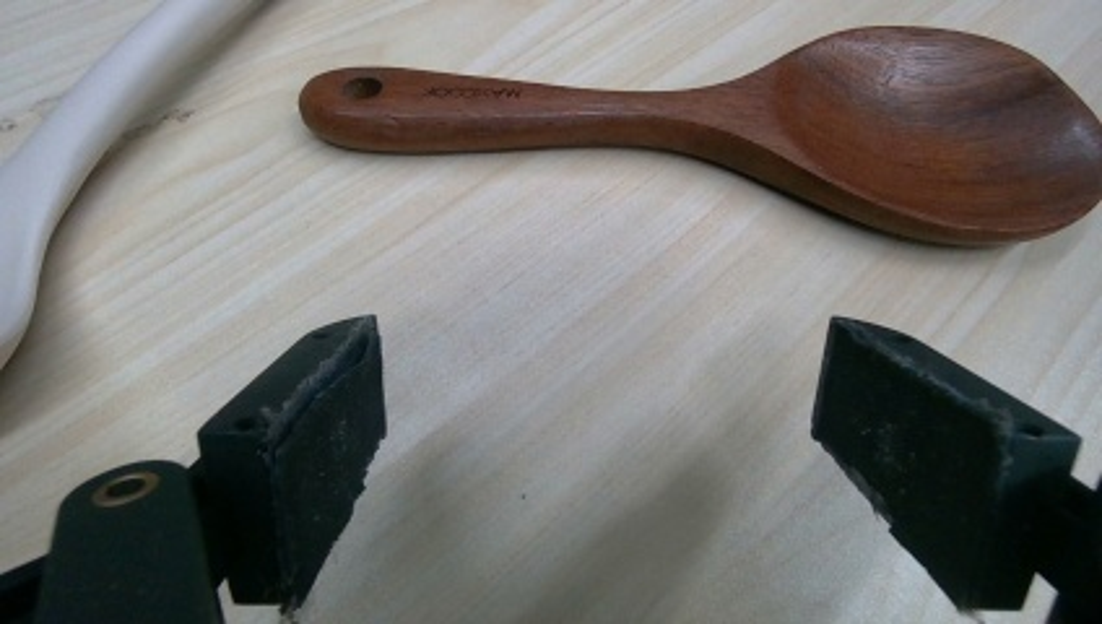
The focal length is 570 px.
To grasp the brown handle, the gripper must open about 0.019 m.
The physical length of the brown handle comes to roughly 0.099 m.
